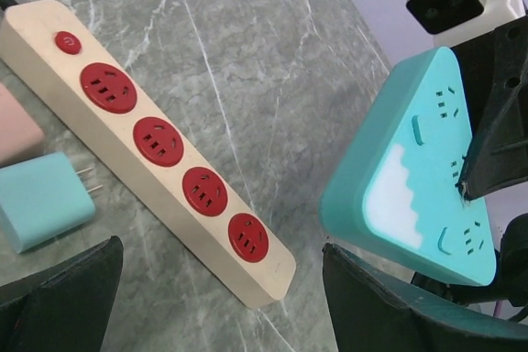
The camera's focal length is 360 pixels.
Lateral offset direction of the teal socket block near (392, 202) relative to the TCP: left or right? right
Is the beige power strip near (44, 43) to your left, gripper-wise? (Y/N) Y
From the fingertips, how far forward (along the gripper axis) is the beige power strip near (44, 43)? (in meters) ~0.123 m
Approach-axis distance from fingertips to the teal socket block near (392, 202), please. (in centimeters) ~3.5 cm
